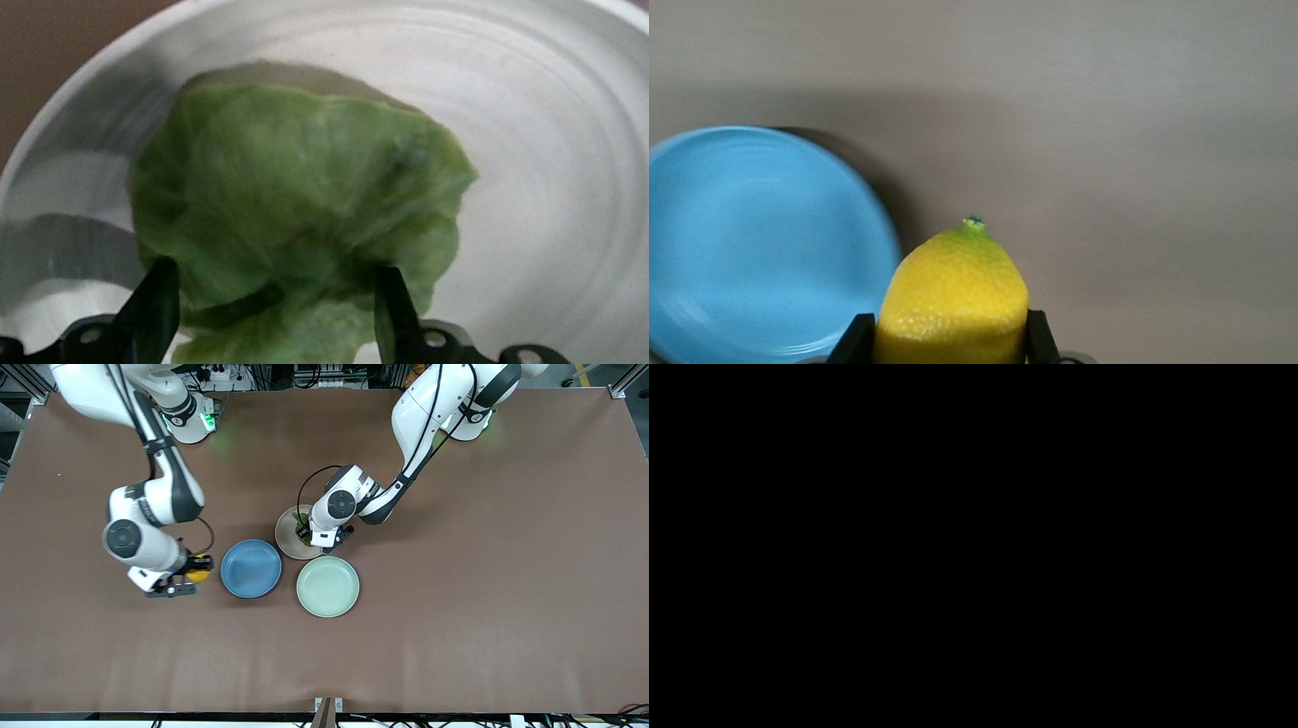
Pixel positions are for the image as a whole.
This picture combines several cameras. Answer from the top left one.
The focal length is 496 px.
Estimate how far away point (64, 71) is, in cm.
11.7
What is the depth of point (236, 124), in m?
0.11
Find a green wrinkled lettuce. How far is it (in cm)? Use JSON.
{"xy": [292, 189], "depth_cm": 11.9}
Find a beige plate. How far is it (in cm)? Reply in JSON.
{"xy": [609, 189], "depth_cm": 13.8}
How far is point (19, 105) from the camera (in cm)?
12.1
